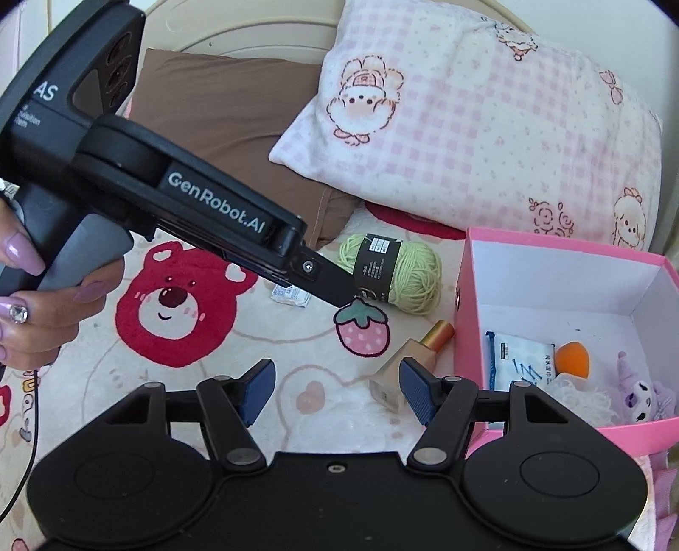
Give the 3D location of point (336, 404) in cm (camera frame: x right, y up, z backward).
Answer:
(0.1, -10.3, -28.7)

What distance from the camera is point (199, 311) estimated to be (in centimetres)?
38.9

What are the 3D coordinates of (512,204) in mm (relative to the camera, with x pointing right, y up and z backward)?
(251, 128, -386)

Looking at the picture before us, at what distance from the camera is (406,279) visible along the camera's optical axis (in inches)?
12.53

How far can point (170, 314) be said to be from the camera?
38.8 cm

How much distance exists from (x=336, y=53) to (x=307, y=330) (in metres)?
0.41

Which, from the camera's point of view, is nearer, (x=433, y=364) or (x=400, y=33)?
(x=433, y=364)

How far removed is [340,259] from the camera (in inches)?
13.55

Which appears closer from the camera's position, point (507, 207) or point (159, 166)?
point (159, 166)

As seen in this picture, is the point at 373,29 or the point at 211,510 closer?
the point at 211,510

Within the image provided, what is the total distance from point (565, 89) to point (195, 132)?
0.65 meters

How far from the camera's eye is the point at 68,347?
34.8 cm

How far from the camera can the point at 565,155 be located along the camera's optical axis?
1.123ft

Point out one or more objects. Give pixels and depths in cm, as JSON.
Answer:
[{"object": "tissue pack", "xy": [520, 360], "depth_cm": 26.9}]

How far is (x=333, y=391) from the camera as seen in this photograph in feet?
0.97

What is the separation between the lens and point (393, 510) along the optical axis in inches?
1.74

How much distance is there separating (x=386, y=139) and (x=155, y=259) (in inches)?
16.34

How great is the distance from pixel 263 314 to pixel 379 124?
291 millimetres
